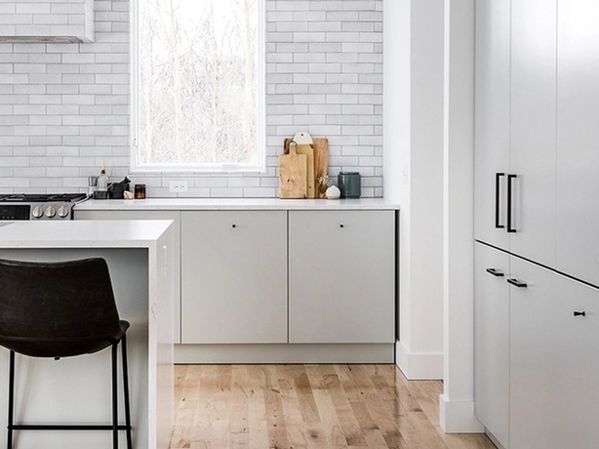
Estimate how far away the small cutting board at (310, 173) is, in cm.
597.3
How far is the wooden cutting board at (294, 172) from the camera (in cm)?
591.4
